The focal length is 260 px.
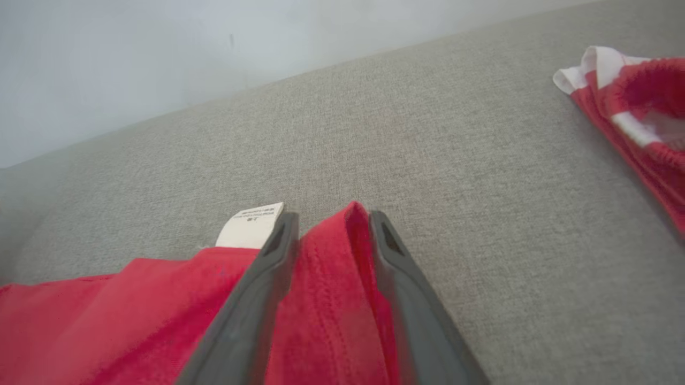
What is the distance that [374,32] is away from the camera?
0.348m

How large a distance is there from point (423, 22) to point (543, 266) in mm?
362

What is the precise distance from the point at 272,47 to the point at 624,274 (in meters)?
0.417

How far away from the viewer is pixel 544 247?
10.5 centimetres

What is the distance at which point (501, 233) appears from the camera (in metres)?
0.112

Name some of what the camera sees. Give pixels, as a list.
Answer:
- label (251, 224)
- bunched red garment (637, 117)

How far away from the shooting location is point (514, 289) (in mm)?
100

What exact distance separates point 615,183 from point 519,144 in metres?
0.044

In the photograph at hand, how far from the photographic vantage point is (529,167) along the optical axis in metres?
0.126

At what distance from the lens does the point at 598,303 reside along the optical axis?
91 mm

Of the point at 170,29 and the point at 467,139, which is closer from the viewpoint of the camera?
the point at 467,139

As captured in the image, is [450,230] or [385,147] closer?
[450,230]

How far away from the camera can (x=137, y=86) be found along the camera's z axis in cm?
39.0

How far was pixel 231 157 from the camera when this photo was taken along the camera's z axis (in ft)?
0.618

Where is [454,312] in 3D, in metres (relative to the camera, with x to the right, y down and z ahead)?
(0.043, 0.038, 0.101)

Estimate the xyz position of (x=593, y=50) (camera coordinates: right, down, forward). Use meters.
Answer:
(0.134, -0.087, 0.133)

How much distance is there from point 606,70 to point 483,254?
117mm

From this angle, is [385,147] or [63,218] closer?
[385,147]
